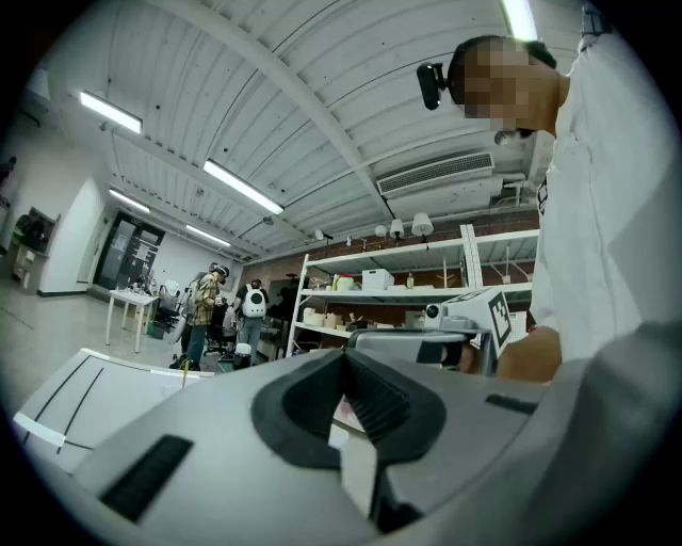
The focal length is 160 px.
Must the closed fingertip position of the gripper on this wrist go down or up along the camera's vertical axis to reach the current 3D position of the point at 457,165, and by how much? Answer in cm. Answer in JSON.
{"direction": "up", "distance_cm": 97.1}

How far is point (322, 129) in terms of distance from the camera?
40.34 inches

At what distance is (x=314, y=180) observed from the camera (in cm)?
182.4

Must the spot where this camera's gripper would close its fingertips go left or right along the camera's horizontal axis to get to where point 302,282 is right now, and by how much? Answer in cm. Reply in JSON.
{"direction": "left", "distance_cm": 46.7}

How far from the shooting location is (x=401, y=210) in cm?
167.1

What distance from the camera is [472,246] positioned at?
37.33 inches

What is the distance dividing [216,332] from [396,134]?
3668mm

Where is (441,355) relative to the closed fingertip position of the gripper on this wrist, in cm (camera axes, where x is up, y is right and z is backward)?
(-1.4, 7.4, 0.1)

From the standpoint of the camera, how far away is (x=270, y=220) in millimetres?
2166

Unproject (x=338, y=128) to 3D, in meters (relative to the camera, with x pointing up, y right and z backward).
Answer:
(1.213, -0.014, -1.084)

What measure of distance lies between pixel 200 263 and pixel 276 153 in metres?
3.999

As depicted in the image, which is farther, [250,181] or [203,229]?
[203,229]

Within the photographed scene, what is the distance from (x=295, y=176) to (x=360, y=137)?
0.934m

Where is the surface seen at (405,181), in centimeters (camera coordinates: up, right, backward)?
(85.7, 61.5, -133.6)

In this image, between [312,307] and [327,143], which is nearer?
[327,143]

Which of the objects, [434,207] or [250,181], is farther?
[250,181]

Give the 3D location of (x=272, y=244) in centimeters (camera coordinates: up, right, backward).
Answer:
(68.3, -165.0, -372.0)

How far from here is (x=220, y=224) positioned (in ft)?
9.945

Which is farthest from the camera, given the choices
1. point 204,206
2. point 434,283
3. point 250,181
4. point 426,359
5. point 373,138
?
point 204,206

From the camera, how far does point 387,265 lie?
5.394 feet

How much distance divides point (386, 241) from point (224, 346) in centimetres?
319.2

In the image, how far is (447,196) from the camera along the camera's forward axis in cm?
133.6

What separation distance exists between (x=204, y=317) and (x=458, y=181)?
2.960m

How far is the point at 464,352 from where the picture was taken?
0.121 m

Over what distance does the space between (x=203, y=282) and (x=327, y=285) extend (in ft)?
4.733

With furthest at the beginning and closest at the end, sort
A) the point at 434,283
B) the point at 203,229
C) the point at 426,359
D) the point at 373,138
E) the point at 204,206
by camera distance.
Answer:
the point at 203,229 > the point at 204,206 > the point at 434,283 > the point at 373,138 > the point at 426,359

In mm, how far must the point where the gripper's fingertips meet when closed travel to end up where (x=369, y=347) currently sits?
18
